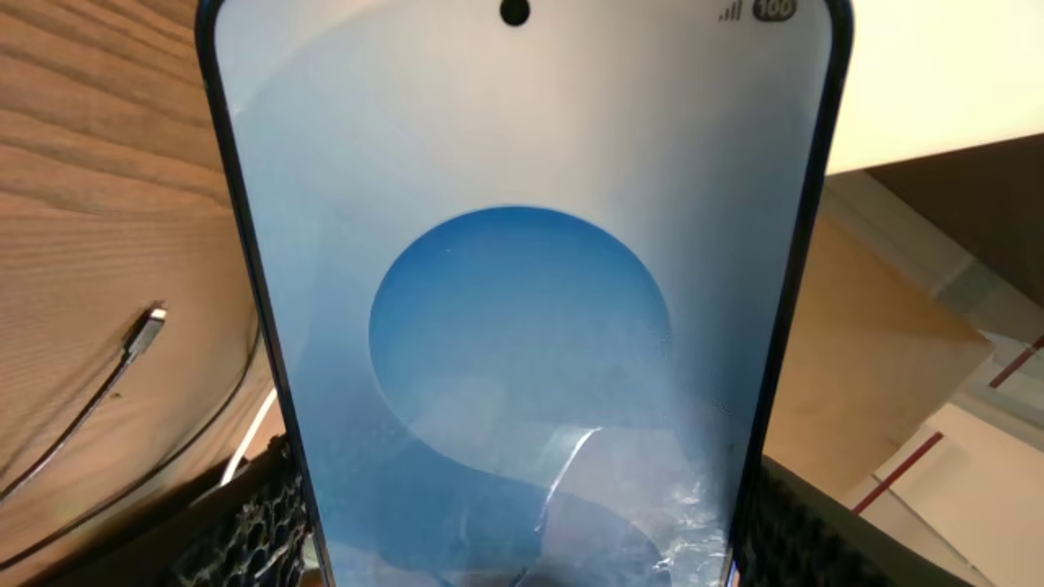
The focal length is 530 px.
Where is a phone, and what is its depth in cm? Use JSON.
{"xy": [524, 168], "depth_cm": 6.9}
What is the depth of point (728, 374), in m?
0.079
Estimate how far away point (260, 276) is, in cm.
7.5
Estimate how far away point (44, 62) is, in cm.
16.6
